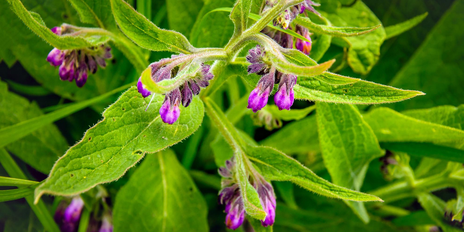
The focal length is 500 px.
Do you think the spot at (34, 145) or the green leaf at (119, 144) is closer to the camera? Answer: green leaf at (119, 144)
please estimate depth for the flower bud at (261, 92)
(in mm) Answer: 167
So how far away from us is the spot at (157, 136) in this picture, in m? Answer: 0.18
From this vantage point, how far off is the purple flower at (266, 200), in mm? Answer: 195
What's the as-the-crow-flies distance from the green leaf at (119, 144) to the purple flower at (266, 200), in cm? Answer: 6
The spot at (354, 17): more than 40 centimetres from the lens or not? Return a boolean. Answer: False
